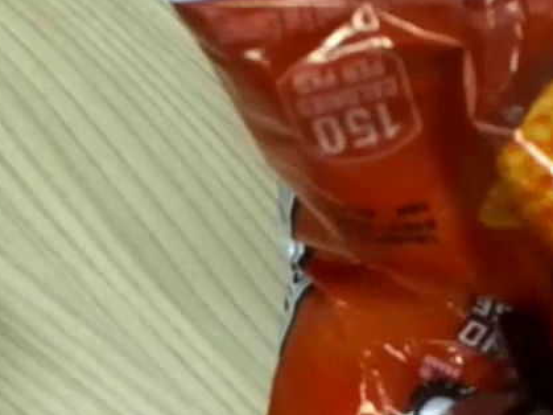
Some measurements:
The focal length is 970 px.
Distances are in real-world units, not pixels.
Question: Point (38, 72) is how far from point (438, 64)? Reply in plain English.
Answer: Just about 19.3cm.

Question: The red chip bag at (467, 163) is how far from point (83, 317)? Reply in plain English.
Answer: Just about 19.4cm.

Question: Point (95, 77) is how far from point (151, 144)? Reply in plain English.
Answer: Just about 2.5cm.

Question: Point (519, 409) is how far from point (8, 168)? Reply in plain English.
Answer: Just about 21.0cm.

